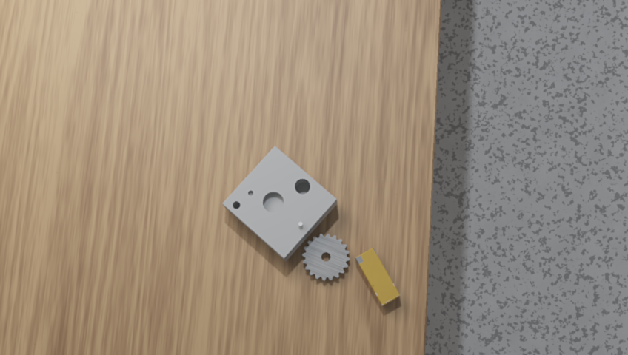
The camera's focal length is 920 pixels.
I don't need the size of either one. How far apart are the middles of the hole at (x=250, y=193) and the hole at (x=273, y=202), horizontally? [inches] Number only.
1.1

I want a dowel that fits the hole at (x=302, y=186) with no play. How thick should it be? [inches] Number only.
0.7

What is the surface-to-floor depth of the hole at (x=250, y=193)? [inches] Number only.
0.2

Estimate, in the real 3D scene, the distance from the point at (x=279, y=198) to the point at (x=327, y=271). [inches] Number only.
3.9

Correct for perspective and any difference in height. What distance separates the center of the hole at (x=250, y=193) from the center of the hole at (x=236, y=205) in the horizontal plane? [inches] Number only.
0.8

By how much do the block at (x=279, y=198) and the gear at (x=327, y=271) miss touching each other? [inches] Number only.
0.2

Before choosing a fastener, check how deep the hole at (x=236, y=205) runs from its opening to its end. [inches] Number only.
0.5

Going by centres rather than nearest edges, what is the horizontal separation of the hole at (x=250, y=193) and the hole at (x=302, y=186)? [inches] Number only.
2.3

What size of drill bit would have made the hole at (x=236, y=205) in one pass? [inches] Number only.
0.3

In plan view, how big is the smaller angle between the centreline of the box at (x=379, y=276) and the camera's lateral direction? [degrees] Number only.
61

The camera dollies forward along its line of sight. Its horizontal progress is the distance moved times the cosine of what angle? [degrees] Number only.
79

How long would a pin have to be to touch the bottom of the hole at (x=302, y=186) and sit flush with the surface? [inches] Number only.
0.8

